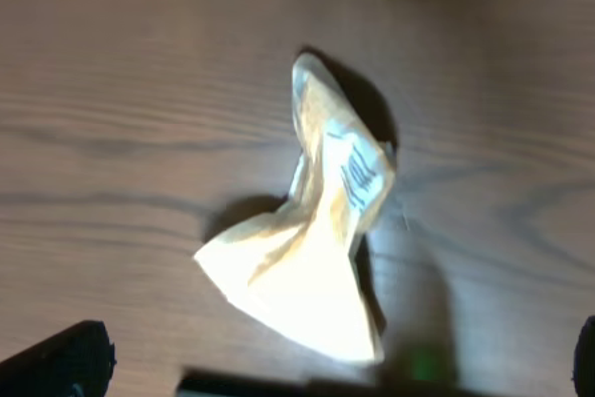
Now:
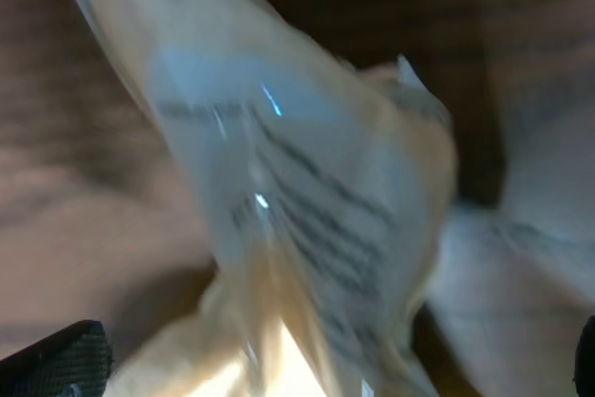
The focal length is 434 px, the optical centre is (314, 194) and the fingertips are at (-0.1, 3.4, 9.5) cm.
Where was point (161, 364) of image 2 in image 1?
[259, 224]
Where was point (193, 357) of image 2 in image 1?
[272, 225]
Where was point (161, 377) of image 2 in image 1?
[259, 229]
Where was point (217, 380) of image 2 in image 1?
[284, 234]
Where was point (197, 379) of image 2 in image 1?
[274, 232]
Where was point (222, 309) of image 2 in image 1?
[289, 212]
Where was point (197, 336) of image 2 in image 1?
[274, 219]
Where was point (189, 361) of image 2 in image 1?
[271, 226]
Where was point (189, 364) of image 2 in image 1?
[271, 227]
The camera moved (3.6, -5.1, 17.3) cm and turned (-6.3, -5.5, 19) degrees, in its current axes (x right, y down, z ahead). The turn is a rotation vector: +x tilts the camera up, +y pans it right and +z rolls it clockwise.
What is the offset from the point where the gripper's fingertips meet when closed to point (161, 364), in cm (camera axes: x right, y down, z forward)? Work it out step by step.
In image 1: (259, 224)
Lens distortion: small
With the camera's turn undone = (259, 224) rotated by (6.3, 5.5, -19) degrees = (305, 186)
Shift in y = 186 - 364 = -178 px
Pixels from centre = 186 - 194 = -8 px
Depth = (focal length · move down - pixels from centre · move ahead) / shift = (434 · (-5.1) - (-8) · 17.3) / (-178) = (-2213.4 - (-138.4)) / (-178) = -2075 / (-178) = 11.7 cm
Right of the camera = (x - centre x) · depth / focal length = (161 - 314) · 11.7 / 434 = -4.1 cm
Down from the camera = (y - centre y) · depth / focal length = (364 - 194) · 11.7 / 434 = 4.6 cm
From the fingertips = (right, down, depth) - fingertips = (-4.1, 4.6, 11.7) - (-0.1, 3.4, 9.5) = (-4.0, 1.2, 2.2) cm
Between the fingers? no
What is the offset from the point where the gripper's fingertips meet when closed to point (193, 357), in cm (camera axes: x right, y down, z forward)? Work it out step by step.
In image 1: (272, 225)
Lens distortion: small
With the camera's turn undone = (272, 225) rotated by (6.3, 5.5, -19) degrees = (318, 183)
Shift in y = 183 - 357 = -174 px
Pixels from centre = 183 - 194 = -11 px
Depth = (focal length · move down - pixels from centre · move ahead) / shift = (434 · (-5.1) - (-11) · 17.3) / (-174) = (-2213.4 - (-190.3)) / (-174) = -2023.1 / (-174) = 11.6 cm
Right of the camera = (x - centre x) · depth / focal length = (193 - 314) · 11.6 / 434 = -3.2 cm
Down from the camera = (y - centre y) · depth / focal length = (357 - 194) · 11.6 / 434 = 4.4 cm
From the fingertips = (right, down, depth) - fingertips = (-3.2, 4.4, 11.6) - (-0.1, 3.4, 9.5) = (-3.1, 1.0, 2.1) cm
Between the fingers? no
